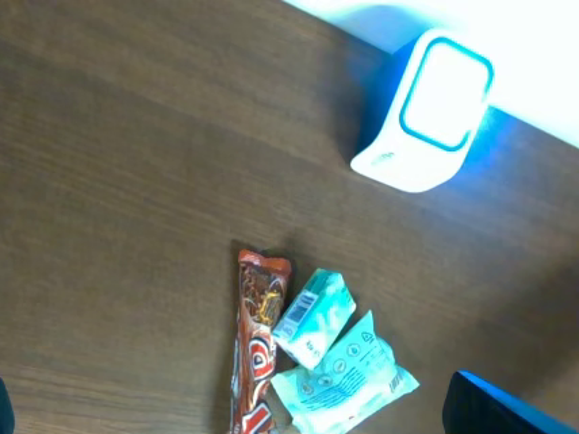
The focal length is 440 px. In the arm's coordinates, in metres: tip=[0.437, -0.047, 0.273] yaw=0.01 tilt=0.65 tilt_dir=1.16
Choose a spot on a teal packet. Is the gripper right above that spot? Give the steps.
Teal packet: at (333, 394)
Spot straight below the gripper: (130, 326)
Gap right in the image ≈ 0.168 m
Gap up in the image ≈ -0.058 m
Image right, in the arm's axes = (cos(yaw), sin(yaw)) = (cos(0.01), sin(0.01)) = (1.000, 0.010)
Image up, in the arm's axes = (-sin(yaw), cos(yaw)) = (-0.010, 1.000)
Move = gap right × image right + gap up × image up = 0.168 × (1.000, 0.010) + (-0.058) × (-0.010, 1.000) = (0.169, -0.056) m
Goal = tip + move = (0.437, -0.047) + (0.169, -0.056) = (0.606, -0.103) m
Length of the move = √(0.169² + (-0.056)²) = 0.178 m
Lined up (within 0.02 m)? 0.178 ≥ 0.02, so no
